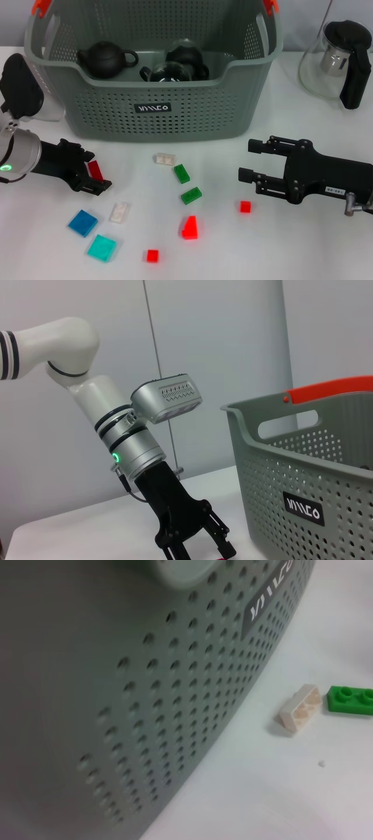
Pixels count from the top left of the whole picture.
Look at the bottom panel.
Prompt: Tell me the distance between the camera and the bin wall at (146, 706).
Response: Around 11.3 cm

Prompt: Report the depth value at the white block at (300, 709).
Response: Around 23.5 cm

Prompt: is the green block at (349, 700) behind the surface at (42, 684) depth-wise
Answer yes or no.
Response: Yes

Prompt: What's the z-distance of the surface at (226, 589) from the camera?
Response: Around 12.0 cm

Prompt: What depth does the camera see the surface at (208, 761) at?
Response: Around 22.8 cm

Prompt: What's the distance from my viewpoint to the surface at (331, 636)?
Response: Around 28.8 cm

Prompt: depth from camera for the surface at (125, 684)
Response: Around 9.5 cm

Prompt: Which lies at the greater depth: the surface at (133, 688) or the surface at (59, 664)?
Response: The surface at (133, 688)

